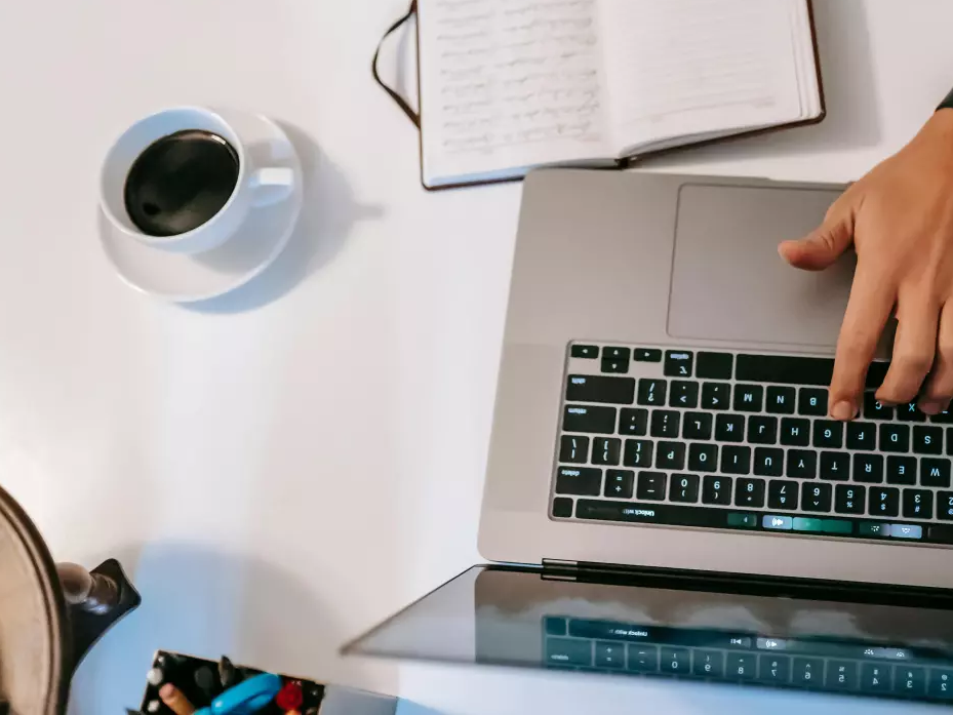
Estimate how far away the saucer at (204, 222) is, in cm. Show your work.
Opposite edges: (99, 204), (302, 204)
Physical size ≈ 14.7 cm
Size in pixels = 302 − 99 = 203 px
Focal length ≈ 940 px
Depth = focal length × physical size / size in pixels = 940 × 14.7 / 203 = 68.1 cm
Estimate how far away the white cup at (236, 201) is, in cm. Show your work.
Opposite edges: (100, 179), (301, 179)
Physical size ≈ 14.1 cm
Size in pixels = 301 − 100 = 201 px
Depth = focal length × physical size / size in pixels = 940 × 14.1 / 201 = 65.9 cm
